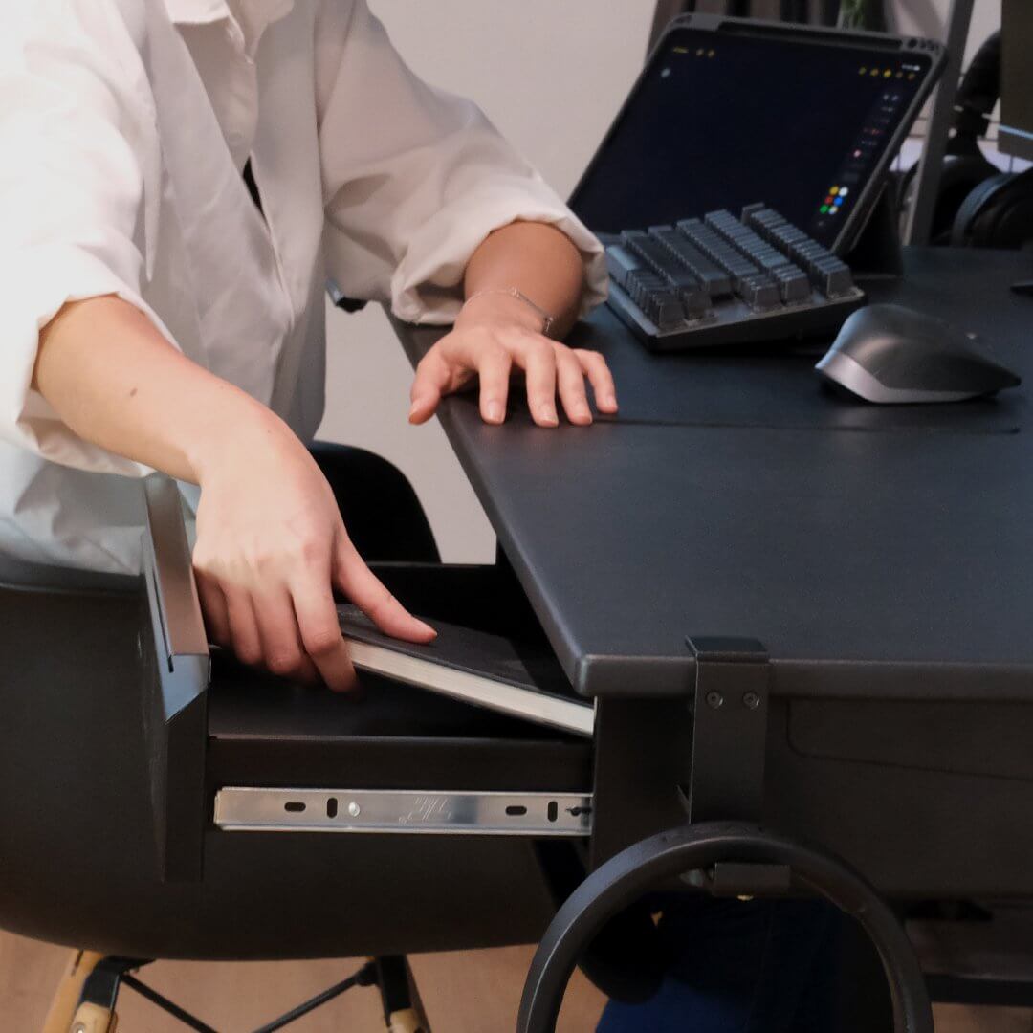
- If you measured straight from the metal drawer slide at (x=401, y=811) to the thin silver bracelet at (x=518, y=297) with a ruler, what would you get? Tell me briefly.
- About 0.50 m, straight-line.
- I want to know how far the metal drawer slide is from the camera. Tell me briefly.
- It's about 1.04 m away.
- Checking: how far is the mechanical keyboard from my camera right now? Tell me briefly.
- The camera is 1.52 m from the mechanical keyboard.
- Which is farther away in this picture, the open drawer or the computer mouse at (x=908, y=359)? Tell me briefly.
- The more distant is the computer mouse.
